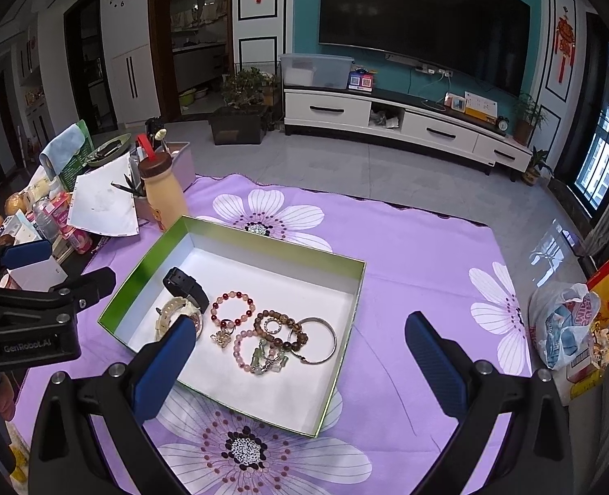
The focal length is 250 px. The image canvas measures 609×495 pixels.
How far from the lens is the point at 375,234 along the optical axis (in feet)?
1.442

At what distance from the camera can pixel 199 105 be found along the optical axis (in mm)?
2564

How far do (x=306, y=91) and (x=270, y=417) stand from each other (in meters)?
1.769

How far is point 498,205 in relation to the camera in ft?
4.437

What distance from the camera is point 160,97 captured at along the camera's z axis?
193.9 centimetres

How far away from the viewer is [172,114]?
2196 millimetres

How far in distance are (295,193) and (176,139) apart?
191.5 centimetres

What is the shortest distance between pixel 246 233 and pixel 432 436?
1.174 ft

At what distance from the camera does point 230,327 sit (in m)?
0.305

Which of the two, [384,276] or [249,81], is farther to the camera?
[249,81]

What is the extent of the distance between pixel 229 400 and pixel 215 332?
3.60 inches

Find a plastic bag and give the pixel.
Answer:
(563,325)

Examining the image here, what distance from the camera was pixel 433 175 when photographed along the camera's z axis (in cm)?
150.9

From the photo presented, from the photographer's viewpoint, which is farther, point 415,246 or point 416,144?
point 416,144

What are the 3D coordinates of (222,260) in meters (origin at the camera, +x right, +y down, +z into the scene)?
(-0.130, 0.020, 0.384)

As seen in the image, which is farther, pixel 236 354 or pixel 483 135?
pixel 483 135

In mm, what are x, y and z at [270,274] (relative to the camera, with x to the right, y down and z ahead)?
(-50, 39, 369)

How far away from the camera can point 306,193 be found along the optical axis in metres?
0.514
